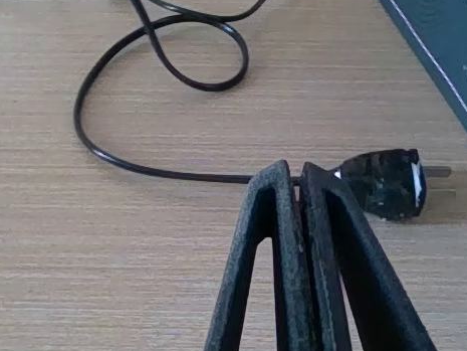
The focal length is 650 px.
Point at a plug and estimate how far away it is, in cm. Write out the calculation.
Position in the image: (384, 175)
Endpoints: (362, 154), (424, 203)
Size in pixels = √((424 - 362)² + (203 - 154)²) = 79 px
True size ≈ 3.5 cm
Depth = focal length · true size / size in pixels = 650 · 3.5 / 79 = 28.8 cm
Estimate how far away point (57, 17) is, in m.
0.405
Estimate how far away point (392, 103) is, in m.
0.348
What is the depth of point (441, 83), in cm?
34.7
